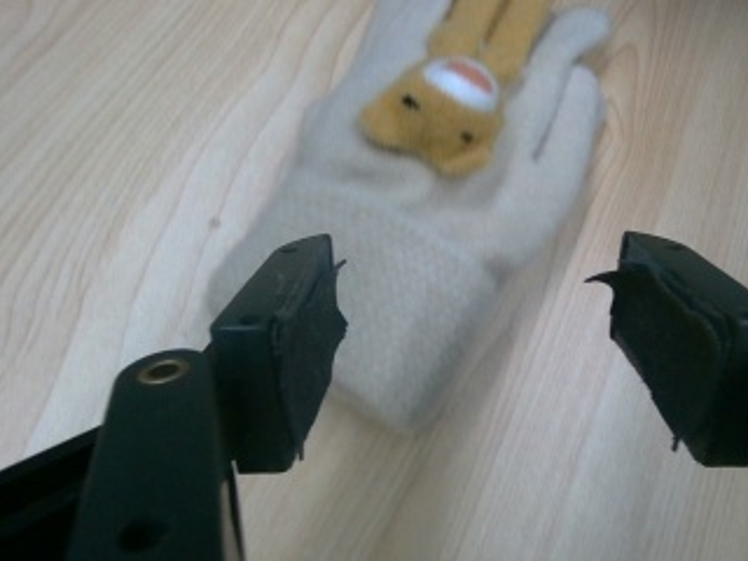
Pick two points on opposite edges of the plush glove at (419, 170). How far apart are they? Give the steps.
Actual span: about 8.9 cm
Edges: (316, 104), (538, 247)
Span in pixels = sqrt((538 - 316)^2 + (247 - 104)^2) = 264 px
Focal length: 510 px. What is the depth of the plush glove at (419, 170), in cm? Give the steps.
Depth = focal length * actual span / span in pixels = 510 * 8.9 / 264 = 17.2 cm
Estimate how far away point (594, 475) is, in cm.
17.1
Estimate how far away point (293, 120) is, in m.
0.202
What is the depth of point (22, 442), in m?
0.152
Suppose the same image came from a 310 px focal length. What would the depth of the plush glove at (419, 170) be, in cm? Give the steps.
Depth = focal length * actual span / span in pixels = 310 * 8.9 / 264 = 10.5 cm
